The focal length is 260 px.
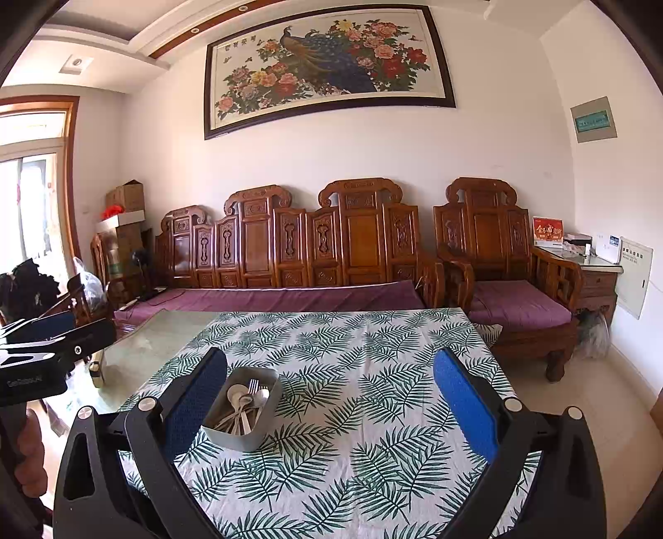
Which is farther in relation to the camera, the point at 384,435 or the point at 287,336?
the point at 287,336

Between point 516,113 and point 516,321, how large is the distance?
1.44 metres

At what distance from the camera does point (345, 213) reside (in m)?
1.51

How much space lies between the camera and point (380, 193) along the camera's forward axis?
57.35 inches

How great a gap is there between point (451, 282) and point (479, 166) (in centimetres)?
90.6

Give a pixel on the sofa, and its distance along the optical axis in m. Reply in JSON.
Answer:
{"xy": [332, 249], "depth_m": 1.545}

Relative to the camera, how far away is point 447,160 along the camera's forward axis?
1348 mm

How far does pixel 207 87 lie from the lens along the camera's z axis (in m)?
1.40

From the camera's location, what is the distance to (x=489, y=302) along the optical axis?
102.3 centimetres

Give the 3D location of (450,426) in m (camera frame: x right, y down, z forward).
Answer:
(0.230, 0.278, 0.389)

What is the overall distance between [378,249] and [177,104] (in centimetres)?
204.9

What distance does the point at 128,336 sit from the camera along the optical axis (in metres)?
0.82

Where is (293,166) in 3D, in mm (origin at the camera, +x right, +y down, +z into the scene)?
(-239, -739, 1538)

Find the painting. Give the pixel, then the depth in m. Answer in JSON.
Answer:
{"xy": [327, 62], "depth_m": 1.250}

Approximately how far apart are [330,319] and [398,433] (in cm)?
51.9

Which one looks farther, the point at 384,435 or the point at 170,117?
the point at 170,117

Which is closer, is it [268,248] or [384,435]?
[384,435]

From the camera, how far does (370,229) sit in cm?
149.3

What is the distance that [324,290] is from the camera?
4.822ft
